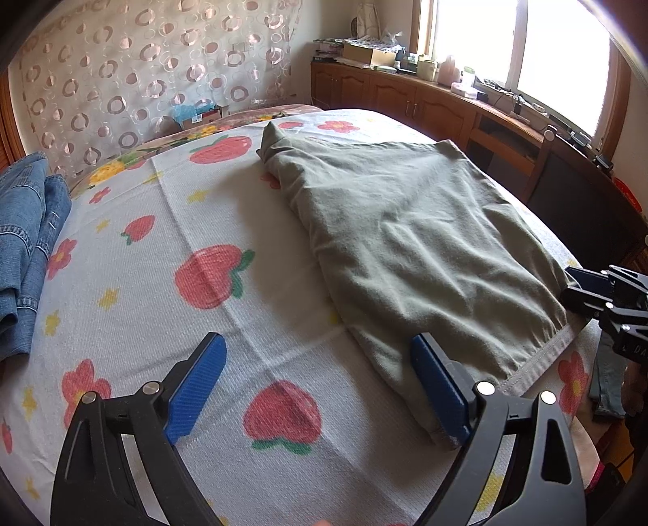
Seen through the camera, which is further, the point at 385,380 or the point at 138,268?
the point at 138,268

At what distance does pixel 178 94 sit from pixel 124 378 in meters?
1.978

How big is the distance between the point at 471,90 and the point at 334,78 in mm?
1020

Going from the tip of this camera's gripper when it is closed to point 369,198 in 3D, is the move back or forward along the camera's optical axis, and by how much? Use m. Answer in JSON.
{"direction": "forward", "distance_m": 0.032}

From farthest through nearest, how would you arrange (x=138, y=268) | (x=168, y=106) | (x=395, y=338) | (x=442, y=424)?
(x=168, y=106) > (x=138, y=268) > (x=395, y=338) > (x=442, y=424)

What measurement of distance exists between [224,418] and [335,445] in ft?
0.163

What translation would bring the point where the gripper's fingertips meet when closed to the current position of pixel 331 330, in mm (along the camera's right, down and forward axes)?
(7, -6, -10)

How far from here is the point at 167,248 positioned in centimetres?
15.4

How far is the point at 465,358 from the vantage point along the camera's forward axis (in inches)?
4.02

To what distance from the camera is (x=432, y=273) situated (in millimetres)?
130

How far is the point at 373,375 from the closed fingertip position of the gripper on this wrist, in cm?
3.7

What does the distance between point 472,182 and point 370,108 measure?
1.532 metres

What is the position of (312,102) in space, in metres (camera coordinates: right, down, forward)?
(-0.046, -1.462, 1.804)

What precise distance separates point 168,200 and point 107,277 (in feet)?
0.287

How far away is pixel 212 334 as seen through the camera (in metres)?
0.104

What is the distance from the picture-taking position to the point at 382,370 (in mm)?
105

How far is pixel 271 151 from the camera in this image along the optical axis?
20.4cm

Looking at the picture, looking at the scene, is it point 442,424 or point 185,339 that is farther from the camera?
point 185,339

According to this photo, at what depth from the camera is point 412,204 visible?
17.4 centimetres

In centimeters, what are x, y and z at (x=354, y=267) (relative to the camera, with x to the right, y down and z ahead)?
(1.9, -0.3, 12.9)

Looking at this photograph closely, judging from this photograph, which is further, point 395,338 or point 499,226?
point 499,226

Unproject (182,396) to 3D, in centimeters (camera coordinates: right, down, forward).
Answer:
(-4.6, 4.2, 6.8)

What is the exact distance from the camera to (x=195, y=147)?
25.9 centimetres

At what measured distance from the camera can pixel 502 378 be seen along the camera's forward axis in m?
0.090

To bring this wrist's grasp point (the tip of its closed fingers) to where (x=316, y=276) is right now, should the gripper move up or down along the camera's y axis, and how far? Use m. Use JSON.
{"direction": "up", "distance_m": 0.033}

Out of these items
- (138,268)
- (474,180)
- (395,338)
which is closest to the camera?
(395,338)

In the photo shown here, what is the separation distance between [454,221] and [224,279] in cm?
16.5
